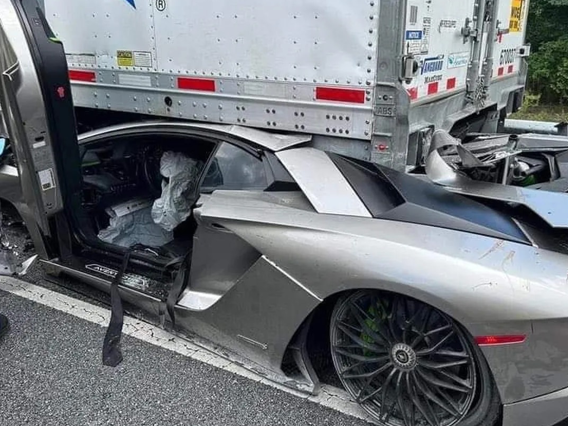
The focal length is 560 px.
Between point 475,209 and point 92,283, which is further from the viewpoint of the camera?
point 92,283

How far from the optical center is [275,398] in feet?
8.87

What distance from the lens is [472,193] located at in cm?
246

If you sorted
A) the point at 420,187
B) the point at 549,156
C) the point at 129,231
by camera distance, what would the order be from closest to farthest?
1. the point at 420,187
2. the point at 549,156
3. the point at 129,231

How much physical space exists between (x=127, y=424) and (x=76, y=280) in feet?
5.33

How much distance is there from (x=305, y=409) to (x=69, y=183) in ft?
6.35

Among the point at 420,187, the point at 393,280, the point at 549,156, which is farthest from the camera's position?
the point at 549,156

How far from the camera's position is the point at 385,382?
2.38 metres

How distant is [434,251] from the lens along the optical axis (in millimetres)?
2121

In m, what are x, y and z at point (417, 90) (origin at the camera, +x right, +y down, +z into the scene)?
(0.71, -0.66, 2.96)

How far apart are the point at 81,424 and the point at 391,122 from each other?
207 centimetres

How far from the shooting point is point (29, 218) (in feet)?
11.8

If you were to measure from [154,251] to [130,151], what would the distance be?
0.86 m

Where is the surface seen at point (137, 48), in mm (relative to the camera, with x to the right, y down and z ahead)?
(-925, -1040, 3620)

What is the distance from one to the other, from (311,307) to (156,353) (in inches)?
45.5

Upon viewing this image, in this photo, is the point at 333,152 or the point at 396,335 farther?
the point at 333,152

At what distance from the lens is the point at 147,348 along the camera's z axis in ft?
10.4

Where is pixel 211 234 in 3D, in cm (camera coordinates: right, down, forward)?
(-36, 11, 278)

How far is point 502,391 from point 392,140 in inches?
52.9

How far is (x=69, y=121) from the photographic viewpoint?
3.24 metres

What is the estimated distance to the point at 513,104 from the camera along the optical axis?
200 inches

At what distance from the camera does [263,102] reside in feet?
10.4

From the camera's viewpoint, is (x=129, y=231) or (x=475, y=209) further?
(x=129, y=231)
